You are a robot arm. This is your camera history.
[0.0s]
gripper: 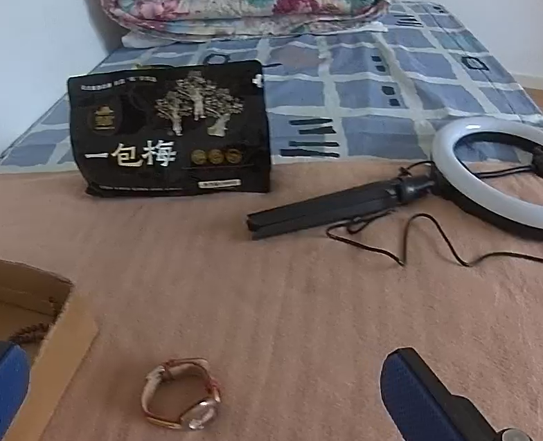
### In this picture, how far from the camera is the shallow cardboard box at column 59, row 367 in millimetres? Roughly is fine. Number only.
297

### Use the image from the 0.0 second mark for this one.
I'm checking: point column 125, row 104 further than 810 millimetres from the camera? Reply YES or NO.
NO

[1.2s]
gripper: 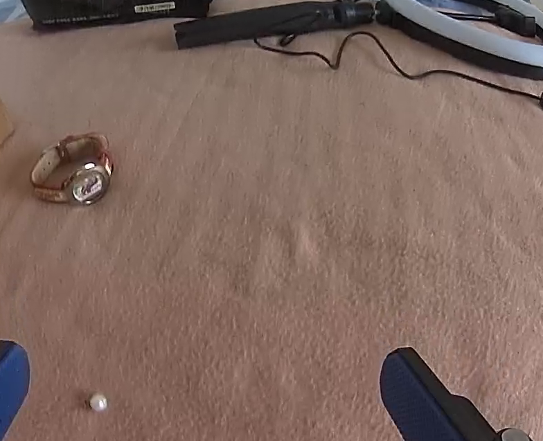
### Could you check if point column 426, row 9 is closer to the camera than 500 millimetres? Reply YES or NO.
YES

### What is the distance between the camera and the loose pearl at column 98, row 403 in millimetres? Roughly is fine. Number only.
181

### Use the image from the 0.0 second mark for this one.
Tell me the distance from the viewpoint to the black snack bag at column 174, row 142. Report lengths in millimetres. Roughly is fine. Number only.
475

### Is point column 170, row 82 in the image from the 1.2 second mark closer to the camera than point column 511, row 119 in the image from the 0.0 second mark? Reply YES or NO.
YES

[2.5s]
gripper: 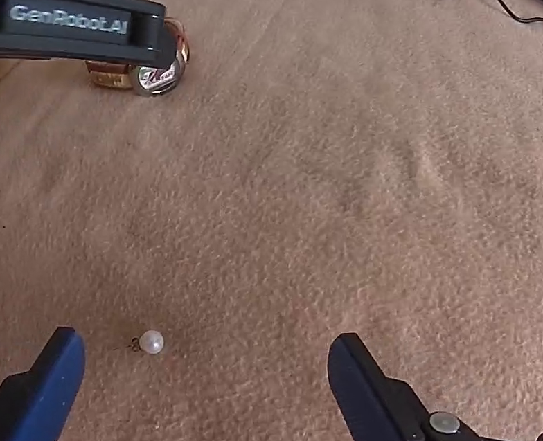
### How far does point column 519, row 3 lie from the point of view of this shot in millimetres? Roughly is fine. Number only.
295

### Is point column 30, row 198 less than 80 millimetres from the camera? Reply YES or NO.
NO

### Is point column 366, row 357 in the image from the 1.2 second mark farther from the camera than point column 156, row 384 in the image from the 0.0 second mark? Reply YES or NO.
NO

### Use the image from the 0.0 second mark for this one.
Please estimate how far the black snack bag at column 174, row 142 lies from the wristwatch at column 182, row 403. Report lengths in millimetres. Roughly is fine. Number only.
292

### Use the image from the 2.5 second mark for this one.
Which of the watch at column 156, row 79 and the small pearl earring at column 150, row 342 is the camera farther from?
watch

